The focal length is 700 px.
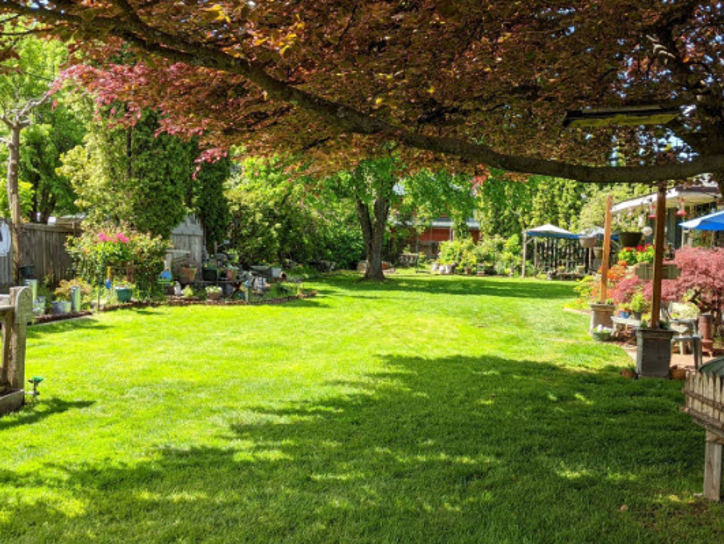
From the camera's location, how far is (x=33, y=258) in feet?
57.1

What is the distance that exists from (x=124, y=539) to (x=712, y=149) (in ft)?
16.5

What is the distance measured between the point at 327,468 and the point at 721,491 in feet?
9.21

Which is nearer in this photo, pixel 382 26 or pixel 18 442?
pixel 382 26

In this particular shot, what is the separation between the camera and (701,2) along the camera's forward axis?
17.1ft

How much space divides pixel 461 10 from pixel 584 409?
172 inches

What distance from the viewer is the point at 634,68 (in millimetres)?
6489

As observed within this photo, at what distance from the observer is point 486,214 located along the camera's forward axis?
3913 cm

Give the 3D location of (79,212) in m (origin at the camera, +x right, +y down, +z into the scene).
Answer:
(-8.37, -1.80, 21.87)

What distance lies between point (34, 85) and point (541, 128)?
79.5 ft

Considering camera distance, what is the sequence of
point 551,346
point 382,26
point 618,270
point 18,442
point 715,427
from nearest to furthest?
point 715,427 < point 382,26 < point 18,442 < point 551,346 < point 618,270

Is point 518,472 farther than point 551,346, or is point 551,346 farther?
point 551,346

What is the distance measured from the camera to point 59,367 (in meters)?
8.89

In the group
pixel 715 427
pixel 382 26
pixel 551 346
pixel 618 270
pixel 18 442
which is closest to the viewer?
pixel 715 427

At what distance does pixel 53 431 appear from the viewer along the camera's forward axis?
20.4 ft

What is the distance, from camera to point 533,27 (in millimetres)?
5371

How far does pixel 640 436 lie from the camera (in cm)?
599

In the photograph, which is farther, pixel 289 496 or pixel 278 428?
pixel 278 428

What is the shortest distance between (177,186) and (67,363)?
9.64 m

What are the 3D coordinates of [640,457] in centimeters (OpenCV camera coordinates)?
(224, 150, 543)

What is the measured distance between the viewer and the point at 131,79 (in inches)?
243

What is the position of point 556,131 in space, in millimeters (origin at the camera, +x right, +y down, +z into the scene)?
(2064, -1485, 7203)

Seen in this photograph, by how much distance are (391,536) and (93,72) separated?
479 cm
